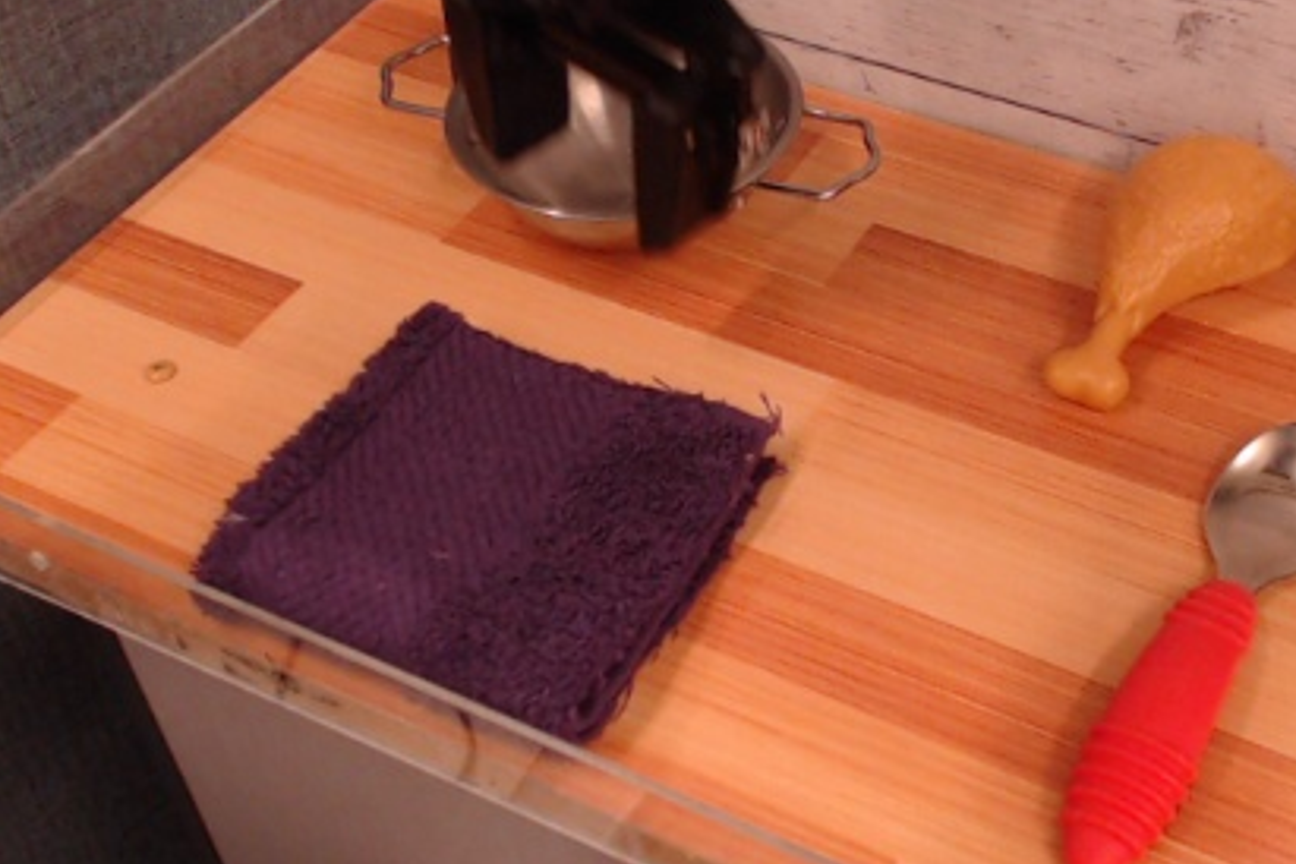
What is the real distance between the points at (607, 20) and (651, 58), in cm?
1.8
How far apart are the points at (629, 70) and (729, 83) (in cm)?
3.2
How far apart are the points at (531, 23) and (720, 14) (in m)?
0.061
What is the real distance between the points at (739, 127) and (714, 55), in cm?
2.0
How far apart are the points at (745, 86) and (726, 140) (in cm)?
1.4
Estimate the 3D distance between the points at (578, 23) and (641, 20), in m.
0.032
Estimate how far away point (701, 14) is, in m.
0.439
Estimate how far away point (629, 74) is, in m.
0.460
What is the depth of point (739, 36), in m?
0.434
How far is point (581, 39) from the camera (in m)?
0.464
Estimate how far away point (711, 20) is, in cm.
43.8
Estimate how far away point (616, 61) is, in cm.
46.0
